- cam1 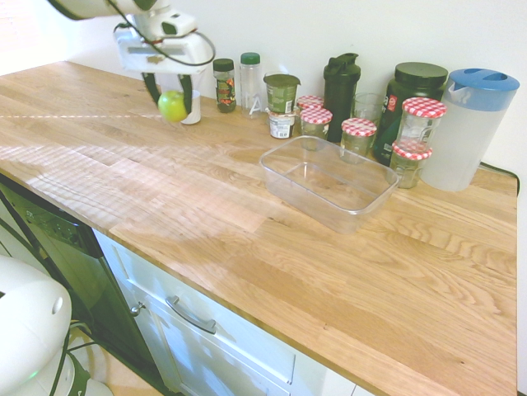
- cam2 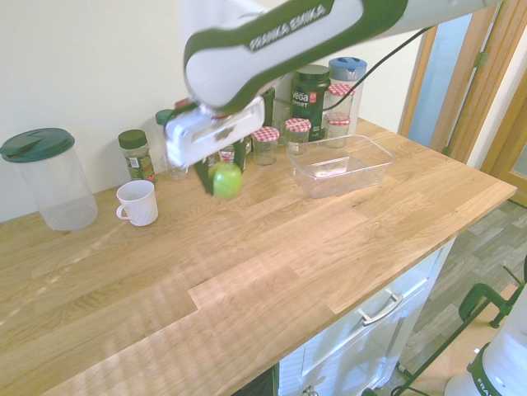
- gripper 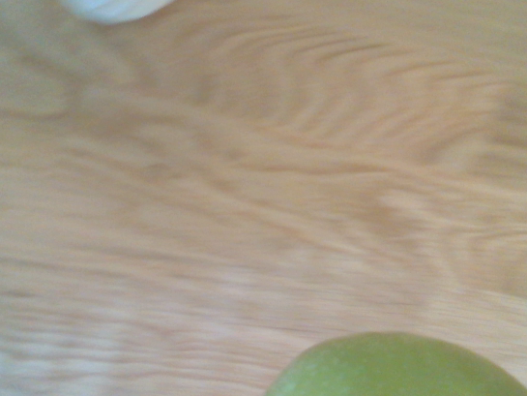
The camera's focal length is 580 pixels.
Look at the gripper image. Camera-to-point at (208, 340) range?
About 29.7 cm from the camera.

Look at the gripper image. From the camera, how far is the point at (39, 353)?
28.9 cm, roughly.

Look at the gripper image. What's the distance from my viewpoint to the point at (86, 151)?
29.4 cm from the camera.

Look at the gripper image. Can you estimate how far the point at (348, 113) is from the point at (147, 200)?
Best guess: 11.5 cm.

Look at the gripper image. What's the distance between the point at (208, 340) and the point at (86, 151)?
Close to 11.3 cm.

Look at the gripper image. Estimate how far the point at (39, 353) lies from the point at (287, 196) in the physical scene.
Roughly 14.5 cm in a straight line.

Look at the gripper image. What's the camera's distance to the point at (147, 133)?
About 30.0 cm from the camera.

